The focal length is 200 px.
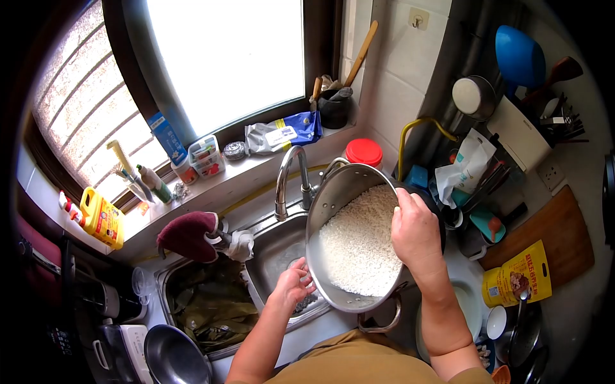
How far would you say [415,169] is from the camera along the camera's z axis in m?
0.62

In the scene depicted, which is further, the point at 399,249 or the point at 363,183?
the point at 363,183

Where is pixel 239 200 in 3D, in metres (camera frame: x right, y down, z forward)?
(-0.272, 0.004, 0.645)

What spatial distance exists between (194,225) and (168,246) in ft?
0.28

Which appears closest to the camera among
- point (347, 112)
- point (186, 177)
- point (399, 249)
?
point (399, 249)

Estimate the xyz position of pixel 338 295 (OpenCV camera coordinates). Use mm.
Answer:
(50, 233, 438)

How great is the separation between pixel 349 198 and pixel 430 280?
367mm

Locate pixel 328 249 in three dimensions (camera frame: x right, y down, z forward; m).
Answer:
(0.028, 0.136, 0.527)

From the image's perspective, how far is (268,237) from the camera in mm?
687

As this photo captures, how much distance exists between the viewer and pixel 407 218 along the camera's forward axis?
244 mm

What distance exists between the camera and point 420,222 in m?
0.23

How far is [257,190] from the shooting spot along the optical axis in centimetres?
67.6

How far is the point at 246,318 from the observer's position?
0.52 metres

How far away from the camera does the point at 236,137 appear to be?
58.6 centimetres

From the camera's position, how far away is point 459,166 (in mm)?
462

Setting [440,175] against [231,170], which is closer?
[440,175]

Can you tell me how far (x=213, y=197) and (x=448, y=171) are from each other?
2.413ft

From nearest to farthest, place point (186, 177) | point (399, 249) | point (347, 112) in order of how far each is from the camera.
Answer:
point (399, 249)
point (186, 177)
point (347, 112)

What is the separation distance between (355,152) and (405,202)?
0.35 metres

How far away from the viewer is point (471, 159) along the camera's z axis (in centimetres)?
42.5

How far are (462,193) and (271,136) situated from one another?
2.117 feet

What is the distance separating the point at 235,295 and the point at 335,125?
693mm
